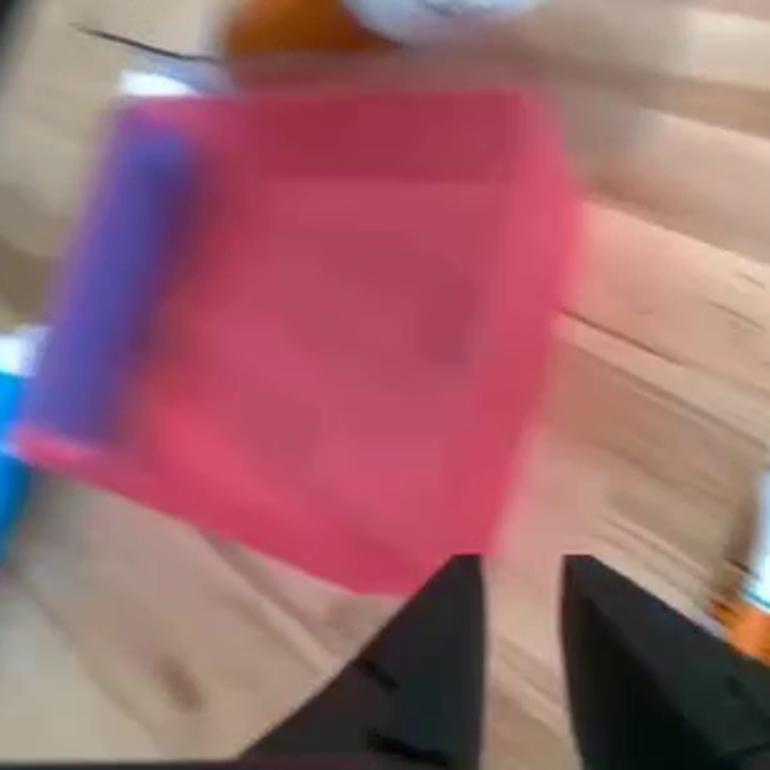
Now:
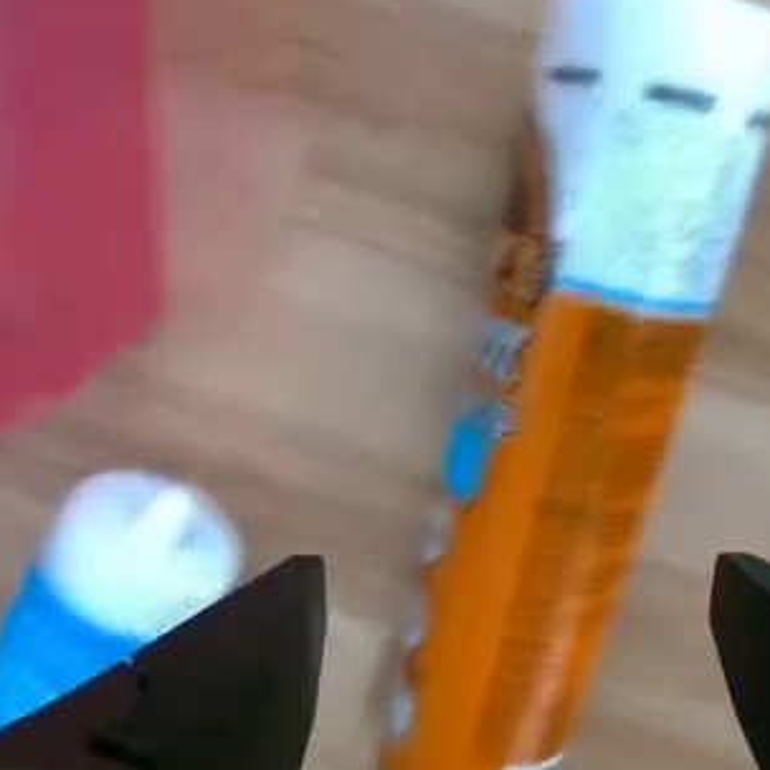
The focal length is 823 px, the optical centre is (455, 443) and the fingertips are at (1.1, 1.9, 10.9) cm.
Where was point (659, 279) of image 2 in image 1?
out of view
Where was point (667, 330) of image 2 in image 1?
out of view
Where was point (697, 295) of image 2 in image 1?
out of view
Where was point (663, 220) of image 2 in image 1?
out of view
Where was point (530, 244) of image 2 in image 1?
[741, 574]
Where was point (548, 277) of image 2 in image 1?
[747, 595]
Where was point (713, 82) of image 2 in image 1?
out of view
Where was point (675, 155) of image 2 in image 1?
out of view
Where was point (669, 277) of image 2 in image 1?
out of view
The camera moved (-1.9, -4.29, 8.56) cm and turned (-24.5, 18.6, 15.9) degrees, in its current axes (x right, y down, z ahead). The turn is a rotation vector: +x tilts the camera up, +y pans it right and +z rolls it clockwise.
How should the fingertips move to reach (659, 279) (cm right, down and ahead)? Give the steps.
Same point in image 1: out of view, so can't triangulate
Estimated depth ≈ 15.4 cm
Right of the camera = (x - centre x) · depth / focal length = (659 - 455) · 15.4 / 823 = 3.8 cm
Down from the camera = (y - centre y) · depth / focal length = (279 - 443) · 15.4 / 823 = -3.1 cm
Offset = (right, down, depth) - fingertips = (3.8, -3.1, 15.4) - (1.1, 1.9, 10.9) = (2.7, -5.0, 4.5) cm
If I closed now, would that point be between the fingertips? no
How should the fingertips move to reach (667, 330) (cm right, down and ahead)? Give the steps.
Same point in image 1: out of view, so can't triangulate
Estimated depth ≈ 15.8 cm
Right of the camera = (x - centre x) · depth / focal length = (667 - 455) · 15.8 / 823 = 4.1 cm
Down from the camera = (y - centre y) · depth / focal length = (330 - 443) · 15.8 / 823 = -2.2 cm
Offset = (right, down, depth) - fingertips = (4.1, -2.2, 15.8) - (1.1, 1.9, 10.9) = (3.0, -4.1, 4.9) cm
If I closed now, would that point be between the fingertips? no
